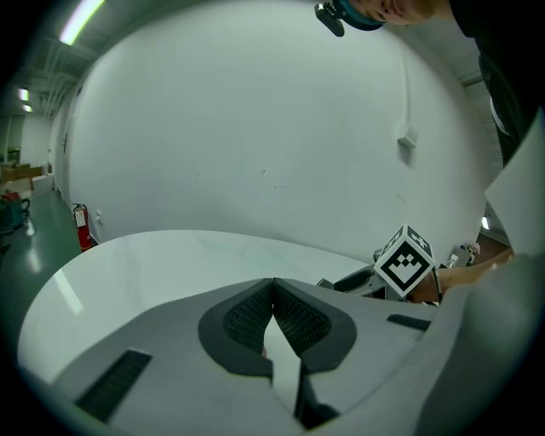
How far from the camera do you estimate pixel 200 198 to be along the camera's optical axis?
470mm

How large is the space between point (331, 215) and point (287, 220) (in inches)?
6.73

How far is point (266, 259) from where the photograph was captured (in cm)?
33.5

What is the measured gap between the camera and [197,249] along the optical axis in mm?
278

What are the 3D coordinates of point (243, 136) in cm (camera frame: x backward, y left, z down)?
(-40.9, 10.5, -28.2)

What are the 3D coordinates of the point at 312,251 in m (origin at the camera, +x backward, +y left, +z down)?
(-0.454, -0.149, 0.132)

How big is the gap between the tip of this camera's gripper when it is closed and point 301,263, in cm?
27.4

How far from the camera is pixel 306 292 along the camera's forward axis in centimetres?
7.5

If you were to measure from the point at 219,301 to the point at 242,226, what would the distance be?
1.425 ft

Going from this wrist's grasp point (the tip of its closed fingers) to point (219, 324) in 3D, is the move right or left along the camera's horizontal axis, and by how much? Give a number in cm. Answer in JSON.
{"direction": "left", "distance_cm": 3.1}

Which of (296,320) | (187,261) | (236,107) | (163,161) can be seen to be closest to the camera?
(296,320)

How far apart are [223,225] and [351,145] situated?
22.71 inches

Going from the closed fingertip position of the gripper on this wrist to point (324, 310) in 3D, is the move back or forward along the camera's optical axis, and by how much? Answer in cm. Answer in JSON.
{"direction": "back", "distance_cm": 5.4}

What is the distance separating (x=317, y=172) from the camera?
0.430m

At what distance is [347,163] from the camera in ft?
1.363

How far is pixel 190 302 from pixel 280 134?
1.594 feet

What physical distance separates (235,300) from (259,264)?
0.819ft

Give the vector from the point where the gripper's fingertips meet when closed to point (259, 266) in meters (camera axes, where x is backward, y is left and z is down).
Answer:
(-0.189, 0.040, 0.069)

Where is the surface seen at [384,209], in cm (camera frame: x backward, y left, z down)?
(-44.9, -47.8, -2.6)

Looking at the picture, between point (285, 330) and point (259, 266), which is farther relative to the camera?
point (259, 266)

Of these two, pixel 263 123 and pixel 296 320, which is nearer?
pixel 296 320

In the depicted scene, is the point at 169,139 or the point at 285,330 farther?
the point at 169,139

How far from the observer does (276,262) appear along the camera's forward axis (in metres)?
0.332

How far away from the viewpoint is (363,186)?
1.417ft

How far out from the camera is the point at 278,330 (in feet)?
0.521

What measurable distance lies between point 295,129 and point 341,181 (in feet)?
0.831

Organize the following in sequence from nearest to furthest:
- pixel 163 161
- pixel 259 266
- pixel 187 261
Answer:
1. pixel 187 261
2. pixel 259 266
3. pixel 163 161
